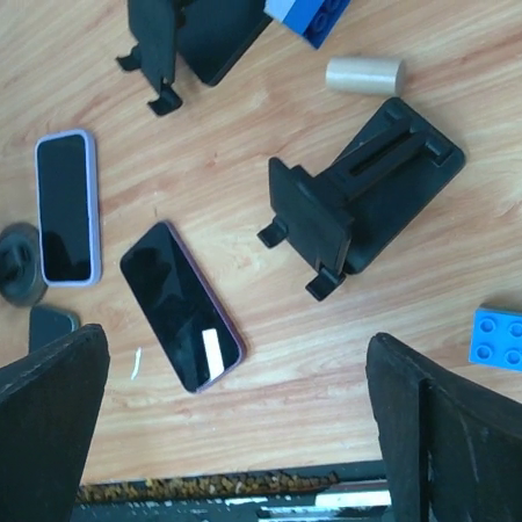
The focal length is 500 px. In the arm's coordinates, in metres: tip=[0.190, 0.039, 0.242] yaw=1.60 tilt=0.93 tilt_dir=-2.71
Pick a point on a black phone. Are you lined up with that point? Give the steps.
Black phone: pixel (52, 325)
Spot straight below the gripper: (401, 285)
Gap right in the picture ~ -0.356 m
Gap up in the picture ~ -0.052 m
Picture right, in the arm's axes = (cos(yaw), sin(yaw)) = (cos(1.60), sin(1.60)) = (-0.029, 1.000)
Picture up, in the arm's axes = (-sin(yaw), cos(yaw)) = (-1.000, -0.029)
Move = gap right * picture right + gap up * picture up = -0.356 * (-0.029, 1.000) + (-0.052) * (-1.000, -0.029) = (0.062, -0.354) m
Target = tip + move = (0.190, 0.039) + (0.062, -0.354) = (0.252, -0.315) m
Length of the move = sqrt(0.062**2 + (-0.354)**2) = 0.359 m
Lined up (within 0.02 m)? 0.359 >= 0.02, so no
